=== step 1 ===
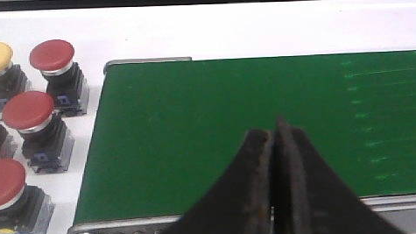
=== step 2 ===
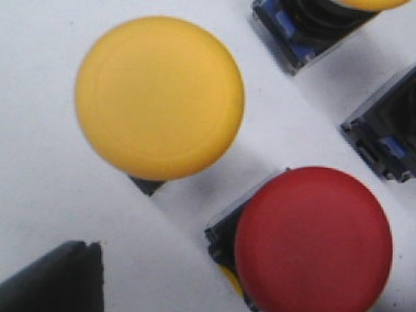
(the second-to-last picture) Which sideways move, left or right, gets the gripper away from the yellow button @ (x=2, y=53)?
right
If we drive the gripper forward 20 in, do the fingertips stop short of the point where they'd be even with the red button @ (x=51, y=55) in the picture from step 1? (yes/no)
no
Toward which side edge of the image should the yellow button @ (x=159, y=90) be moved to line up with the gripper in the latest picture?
right
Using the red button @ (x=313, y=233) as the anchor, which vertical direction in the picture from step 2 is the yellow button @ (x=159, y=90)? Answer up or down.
up
